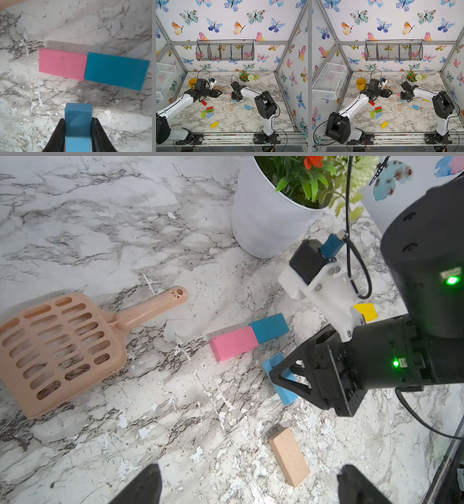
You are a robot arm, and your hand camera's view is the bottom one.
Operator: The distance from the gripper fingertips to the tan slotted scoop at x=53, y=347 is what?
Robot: approx 217 mm
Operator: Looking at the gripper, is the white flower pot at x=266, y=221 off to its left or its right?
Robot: For the white flower pot at x=266, y=221, it's right.
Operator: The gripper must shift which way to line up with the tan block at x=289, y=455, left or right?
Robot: I'd say right.
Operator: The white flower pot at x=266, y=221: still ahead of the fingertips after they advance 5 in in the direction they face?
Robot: yes
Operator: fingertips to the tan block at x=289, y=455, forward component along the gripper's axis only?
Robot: 125 mm ahead.
